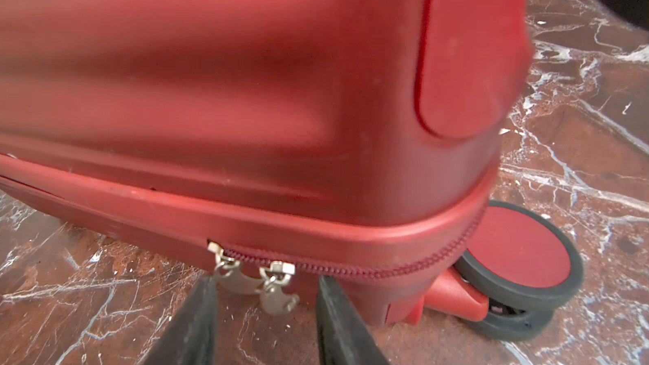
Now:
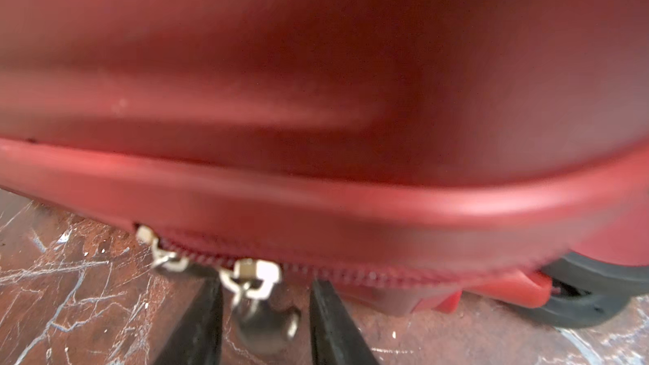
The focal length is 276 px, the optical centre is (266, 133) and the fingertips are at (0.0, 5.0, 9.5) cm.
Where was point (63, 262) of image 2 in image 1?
[95, 279]
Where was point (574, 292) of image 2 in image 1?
[512, 311]
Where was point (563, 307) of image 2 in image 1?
[502, 322]
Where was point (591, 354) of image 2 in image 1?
[527, 363]
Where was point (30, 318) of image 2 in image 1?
[66, 327]
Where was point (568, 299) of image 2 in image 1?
[506, 317]
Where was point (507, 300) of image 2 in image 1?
[459, 315]
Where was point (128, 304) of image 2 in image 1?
[154, 317]
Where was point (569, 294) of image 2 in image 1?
[508, 313]
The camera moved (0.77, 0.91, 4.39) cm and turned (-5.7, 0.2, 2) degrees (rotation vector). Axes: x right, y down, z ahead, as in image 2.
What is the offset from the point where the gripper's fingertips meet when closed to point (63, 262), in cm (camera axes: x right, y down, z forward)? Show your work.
Same point in image 1: (95, 279)
Lens distortion: small
Corrected for the turn = (95, 279) rotated by (5.7, -0.2, -2) degrees = (106, 251)
Parallax in x = 106 − 63 = 43 px
Pixels from centre = 106 − 266 = -160 px
Depth = (focal length × move right − pixels from centre × move ahead) / parallax = (276 × 0.77 − (-160) × 4.39) / 43 = (212.52 − (-702.4)) / 43 = 914.92 / 43 = 21.3 cm
Right of the camera ≈ -15.7 cm
Down from the camera ≈ 9.4 cm
Offset = (right, down, depth) − fingertips = (-15.7, 9.4, 21.3) − (0.0, 5.0, 9.5) = (-15.7, 4.4, 11.8) cm
Would the fingertips close on that exact spot? no
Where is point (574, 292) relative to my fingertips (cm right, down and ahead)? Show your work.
Same point in image 1: (512, 311)
Lens distortion: small
Corrected for the turn = (512, 311) rotated by (5.7, -0.2, -2) degrees = (502, 266)
Parallax in x = 502 − 574 = -72 px
Pixels from centre = 502 − 266 = 236 px
Depth = (focal length × move right − pixels from centre × move ahead) / parallax = (276 × 0.77 − 236 × 4.39) / (-72) = (212.52 − 1036.04) / (-72) = -823.52 / (-72) = 11.4 cm
Right of the camera ≈ 12.9 cm
Down from the camera ≈ 6.2 cm
Offset = (right, down, depth) − fingertips = (12.9, 6.2, 11.4) − (0.0, 5.0, 9.5) = (12.9, 1.2, 1.9) cm
Would the fingertips close on that exact spot? no
